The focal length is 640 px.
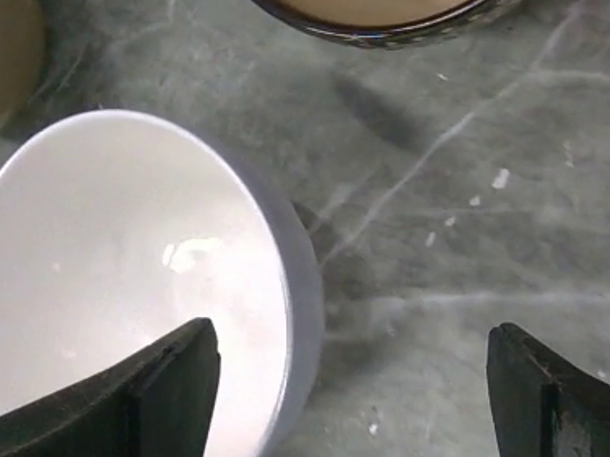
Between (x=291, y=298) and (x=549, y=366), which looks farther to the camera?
(x=291, y=298)

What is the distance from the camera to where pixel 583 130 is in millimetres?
193

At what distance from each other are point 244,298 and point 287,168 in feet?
0.162

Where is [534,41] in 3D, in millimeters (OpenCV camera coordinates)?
(73, -59, 198)

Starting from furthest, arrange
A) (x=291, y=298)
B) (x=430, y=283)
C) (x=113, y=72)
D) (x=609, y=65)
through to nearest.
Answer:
1. (x=113, y=72)
2. (x=430, y=283)
3. (x=609, y=65)
4. (x=291, y=298)

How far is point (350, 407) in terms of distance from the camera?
0.227 m

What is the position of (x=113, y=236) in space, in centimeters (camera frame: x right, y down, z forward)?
(-6.6, 0.3, 23.0)

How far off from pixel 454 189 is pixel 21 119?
19.0 centimetres

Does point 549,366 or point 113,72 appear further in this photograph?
point 113,72

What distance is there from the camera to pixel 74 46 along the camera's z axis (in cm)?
27.6

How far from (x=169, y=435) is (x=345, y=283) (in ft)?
0.403

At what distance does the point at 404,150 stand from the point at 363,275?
0.046 m

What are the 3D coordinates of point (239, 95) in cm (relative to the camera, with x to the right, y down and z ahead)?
(-2.3, -4.9, 24.4)

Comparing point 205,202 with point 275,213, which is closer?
point 275,213

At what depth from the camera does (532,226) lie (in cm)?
19.9

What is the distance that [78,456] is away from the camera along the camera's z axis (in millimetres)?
77

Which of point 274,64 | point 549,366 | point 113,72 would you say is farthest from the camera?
point 113,72

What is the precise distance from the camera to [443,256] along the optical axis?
212 millimetres

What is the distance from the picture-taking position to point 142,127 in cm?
18.5

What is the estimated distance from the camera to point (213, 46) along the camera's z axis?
24.8 centimetres

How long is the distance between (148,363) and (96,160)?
10.6 centimetres

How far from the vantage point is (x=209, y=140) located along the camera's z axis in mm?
175

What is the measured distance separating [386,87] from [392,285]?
0.223 feet
